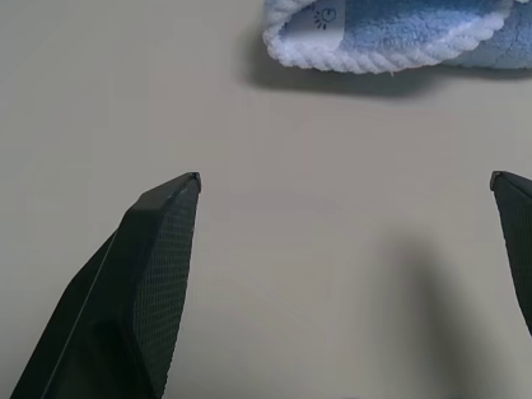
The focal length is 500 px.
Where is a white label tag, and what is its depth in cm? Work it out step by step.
Location: (318, 26)
Edge pixels: (288, 23), (344, 23)
Apparent span = 344 - 288 = 56 px
True span ~ 2.1 cm
Depth = focal length * true span / apparent span = 500 * 2.1 / 56 = 18.8 cm
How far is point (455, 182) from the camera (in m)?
0.18
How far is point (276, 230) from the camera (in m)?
0.17
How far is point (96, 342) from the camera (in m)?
0.08
